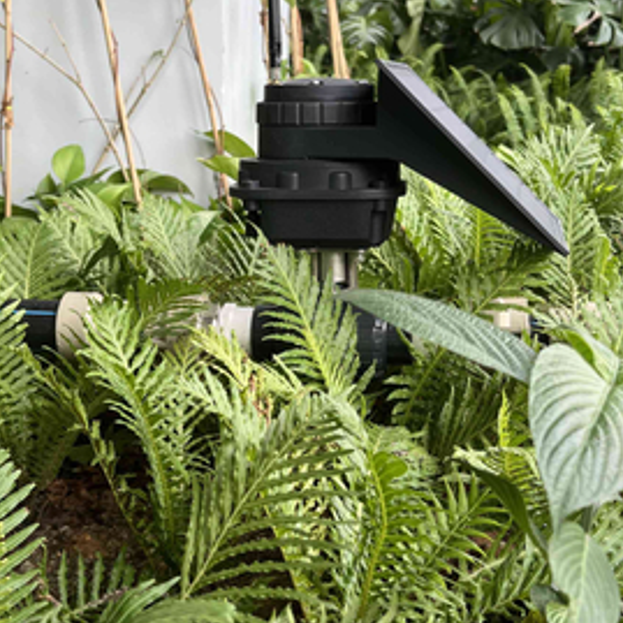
the black sensor device or the broad green leaf at column 448, row 330 nearer camera	The broad green leaf.
